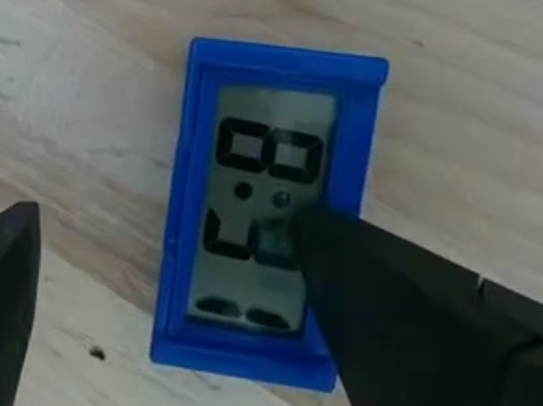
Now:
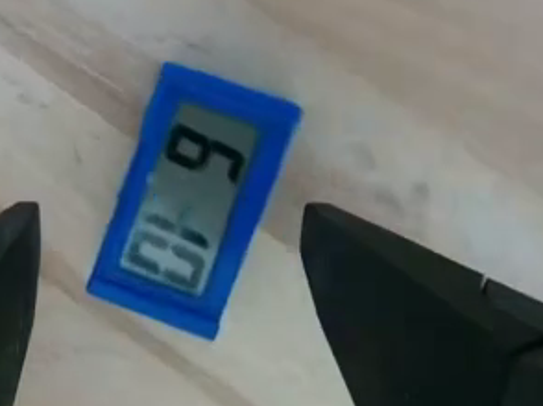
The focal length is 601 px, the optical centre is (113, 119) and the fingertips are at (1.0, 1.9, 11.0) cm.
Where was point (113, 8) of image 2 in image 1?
[62, 118]
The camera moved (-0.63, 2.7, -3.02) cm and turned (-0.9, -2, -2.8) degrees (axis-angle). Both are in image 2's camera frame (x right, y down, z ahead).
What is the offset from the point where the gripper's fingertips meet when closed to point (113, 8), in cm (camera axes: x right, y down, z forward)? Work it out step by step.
In image 1: (62, 118)
Lens distortion: small
Without the rotation = (62, 118) rotated by (0.9, 2, 2.8) degrees = (83, 107)
Parallax in y = 107 - 8 = 99 px
Pixels from centre = 107 - 119 = -12 px
Depth = (focal length × move down - pixels from centre × move ahead) / parallax = (601 × 2.7 - (-12) × (-3.02)) / 99 = (1622.7 - 36.24) / 99 = 1586.46 / 99 = 16.0 cm
Right of the camera = (x - centre x) × depth / focal length = (113 - 113) × 16.0 / 601 = 0.0 cm
Down from the camera = (y - centre y) × depth / focal length = (8 - 119) × 16.0 / 601 = -3.0 cm
From the fingertips = (right, down, depth) - fingertips = (0.0, -3.0, 16.0) - (1.0, 1.9, 11.0) = (-1.0, -4.9, 5.0) cm
Would closing now pinch that exact spot? no
